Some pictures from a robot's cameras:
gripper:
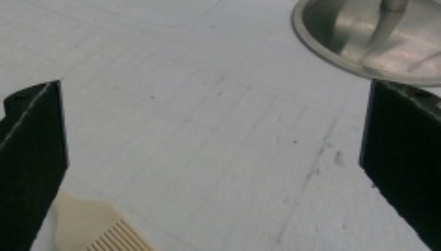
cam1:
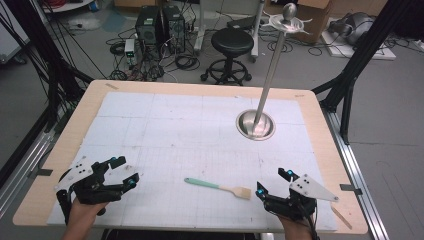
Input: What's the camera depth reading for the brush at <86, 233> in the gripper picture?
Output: 189 mm
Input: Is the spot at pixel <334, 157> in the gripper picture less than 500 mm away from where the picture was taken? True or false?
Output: true
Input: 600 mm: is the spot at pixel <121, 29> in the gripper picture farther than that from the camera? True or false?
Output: false
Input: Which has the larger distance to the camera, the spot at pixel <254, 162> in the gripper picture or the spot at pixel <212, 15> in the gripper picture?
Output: the spot at pixel <212, 15> in the gripper picture
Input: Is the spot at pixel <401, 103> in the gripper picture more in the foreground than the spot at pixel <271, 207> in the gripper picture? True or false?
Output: true
